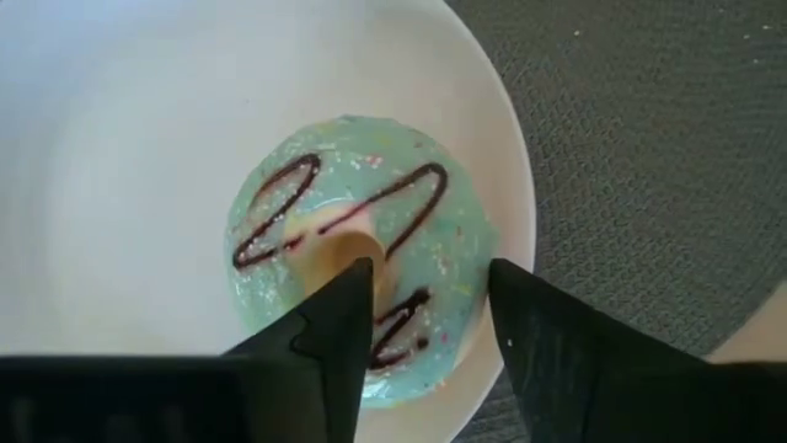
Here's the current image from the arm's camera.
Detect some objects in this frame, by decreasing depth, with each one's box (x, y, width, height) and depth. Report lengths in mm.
- white plate: [0, 0, 535, 443]; 144 mm
- dark gray woven placemat: [449, 0, 338, 443]; 141 mm

